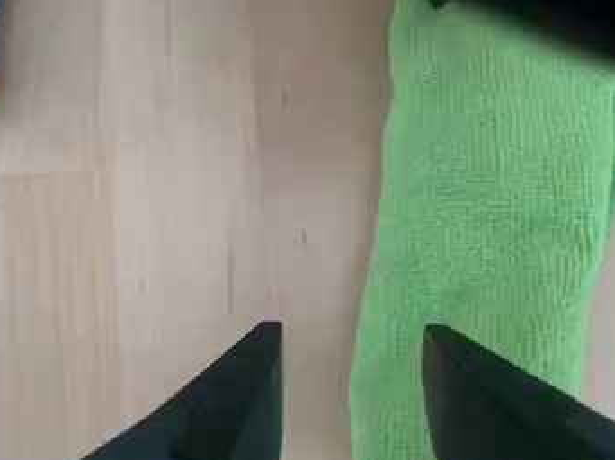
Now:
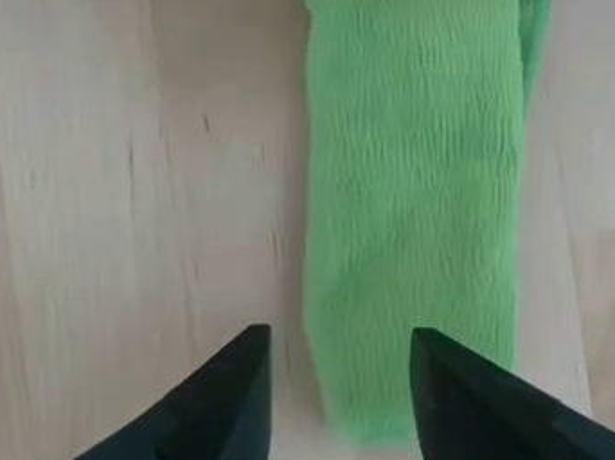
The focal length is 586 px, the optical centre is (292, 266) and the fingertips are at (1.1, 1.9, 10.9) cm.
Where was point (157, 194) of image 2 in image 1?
[249, 299]
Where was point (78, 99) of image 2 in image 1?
[185, 209]
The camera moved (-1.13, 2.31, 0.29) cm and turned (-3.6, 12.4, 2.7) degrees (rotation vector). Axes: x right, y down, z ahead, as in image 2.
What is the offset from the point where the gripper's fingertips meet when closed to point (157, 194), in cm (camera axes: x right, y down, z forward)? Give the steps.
Same point in image 1: (249, 299)
Lens distortion: small
With the camera's turn undone = (249, 299) rotated by (3.6, -12.4, -2.7) degrees = (118, 268)
Parallax in y = 268 - 194 = 74 px
Pixels from centre = 268 - 266 = 2 px
Depth = (focal length * move down - pixels from centre * move ahead) / parallax = (586 * 2.31 - 2 * 0.29) / 74 = (1353.66 - 0.58) / 74 = 1353.08 / 74 = 18.3 cm
Right of the camera = (x - centre x) * depth / focal length = (157 - 292) * 18.3 / 586 = -4.2 cm
Down from the camera = (y - centre y) * depth / focal length = (194 - 266) * 18.3 / 586 = -2.2 cm
Offset = (right, down, depth) - fingertips = (-4.2, -2.2, 18.3) - (1.1, 1.9, 10.9) = (-5.3, -4.1, 7.4) cm
Would the fingertips close on that exact spot? no
